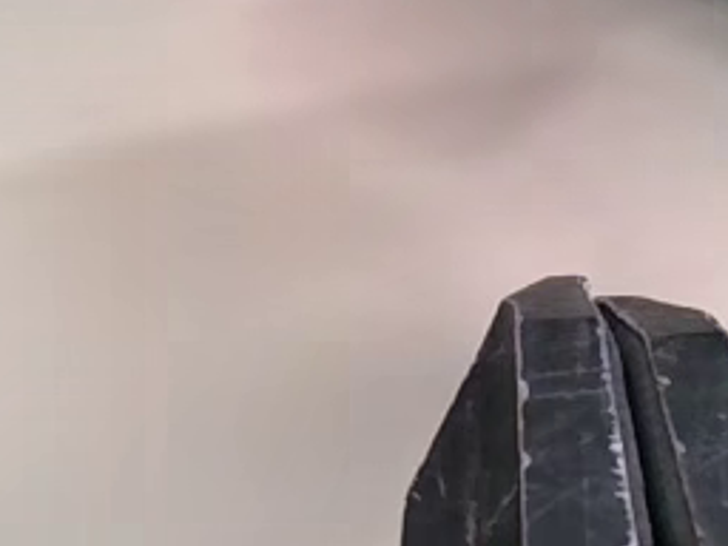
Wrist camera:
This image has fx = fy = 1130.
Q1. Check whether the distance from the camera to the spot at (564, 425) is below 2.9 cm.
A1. no

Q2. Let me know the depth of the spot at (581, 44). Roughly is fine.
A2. 12 cm

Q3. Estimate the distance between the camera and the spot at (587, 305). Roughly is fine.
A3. 8 cm

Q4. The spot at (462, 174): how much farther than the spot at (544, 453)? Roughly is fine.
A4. 5 cm

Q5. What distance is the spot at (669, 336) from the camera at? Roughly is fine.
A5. 8 cm

